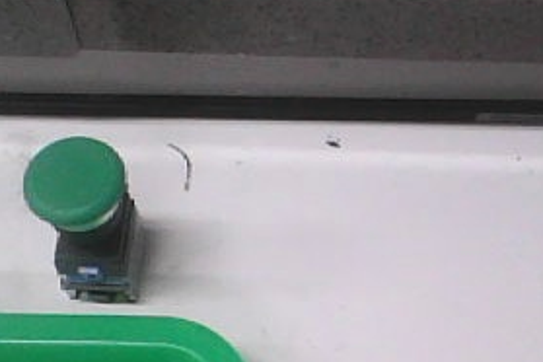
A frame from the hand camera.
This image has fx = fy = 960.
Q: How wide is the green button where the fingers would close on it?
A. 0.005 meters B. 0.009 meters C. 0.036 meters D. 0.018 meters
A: C
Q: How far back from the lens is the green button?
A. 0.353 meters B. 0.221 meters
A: A
